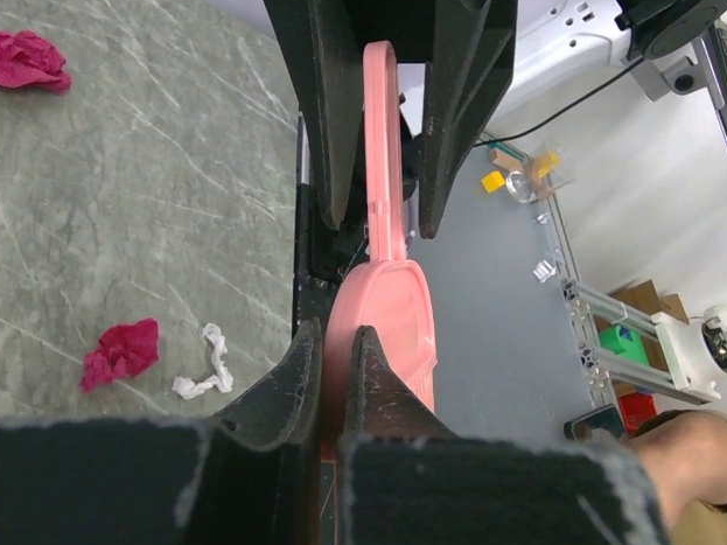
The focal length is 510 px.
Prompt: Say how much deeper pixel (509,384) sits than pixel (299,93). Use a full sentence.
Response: Along the optical axis, pixel (509,384) is offset behind pixel (299,93) by 0.476 m.

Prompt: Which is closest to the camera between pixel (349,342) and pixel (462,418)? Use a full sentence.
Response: Of pixel (349,342) and pixel (462,418), the lower depth value goes to pixel (349,342).

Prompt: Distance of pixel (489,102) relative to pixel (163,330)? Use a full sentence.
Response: From pixel (163,330) to pixel (489,102) it is 0.315 m.

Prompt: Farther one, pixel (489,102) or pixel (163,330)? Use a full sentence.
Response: Comparing pixel (163,330) and pixel (489,102), the more distant object is pixel (163,330).

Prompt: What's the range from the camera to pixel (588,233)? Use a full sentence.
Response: From where the picture was taken, pixel (588,233) is about 1.458 m away.

